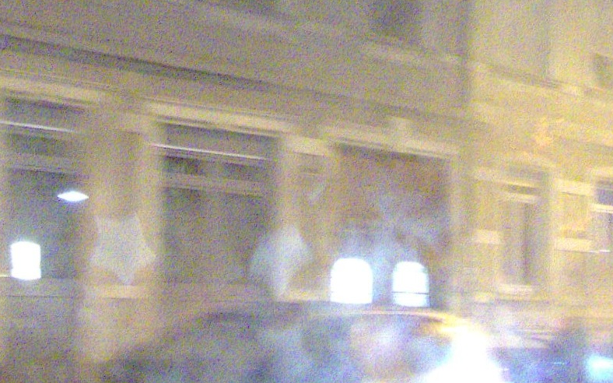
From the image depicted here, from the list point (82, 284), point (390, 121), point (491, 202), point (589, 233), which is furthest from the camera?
point (589, 233)

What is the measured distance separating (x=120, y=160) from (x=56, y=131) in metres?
0.82

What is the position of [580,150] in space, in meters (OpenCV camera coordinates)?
(4.83, -0.65, 14.34)

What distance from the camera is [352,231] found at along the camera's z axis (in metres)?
11.4

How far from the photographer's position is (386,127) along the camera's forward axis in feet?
38.1

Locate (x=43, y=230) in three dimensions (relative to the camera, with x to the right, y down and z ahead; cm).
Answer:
(-323, 44, 915)

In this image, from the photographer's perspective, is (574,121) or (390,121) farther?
(574,121)

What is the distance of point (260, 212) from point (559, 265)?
597 cm

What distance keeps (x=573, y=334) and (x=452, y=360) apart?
813 cm

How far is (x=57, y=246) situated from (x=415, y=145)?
18.6 ft

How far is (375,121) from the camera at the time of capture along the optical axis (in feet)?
38.0

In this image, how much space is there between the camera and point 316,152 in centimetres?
1086

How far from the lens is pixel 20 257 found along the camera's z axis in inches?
347

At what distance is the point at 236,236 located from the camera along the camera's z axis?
10.6 m

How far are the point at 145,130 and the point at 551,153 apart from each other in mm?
7616

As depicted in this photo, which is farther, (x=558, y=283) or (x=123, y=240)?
(x=558, y=283)

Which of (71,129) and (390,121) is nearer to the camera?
(71,129)

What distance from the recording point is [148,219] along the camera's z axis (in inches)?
366

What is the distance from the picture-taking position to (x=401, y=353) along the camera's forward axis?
6.01m

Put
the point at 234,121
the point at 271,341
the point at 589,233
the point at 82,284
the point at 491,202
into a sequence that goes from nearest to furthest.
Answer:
the point at 271,341, the point at 82,284, the point at 234,121, the point at 491,202, the point at 589,233

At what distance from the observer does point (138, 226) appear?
922 centimetres

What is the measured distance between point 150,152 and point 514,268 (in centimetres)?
695

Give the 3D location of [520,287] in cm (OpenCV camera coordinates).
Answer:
(364, 160, 1339)
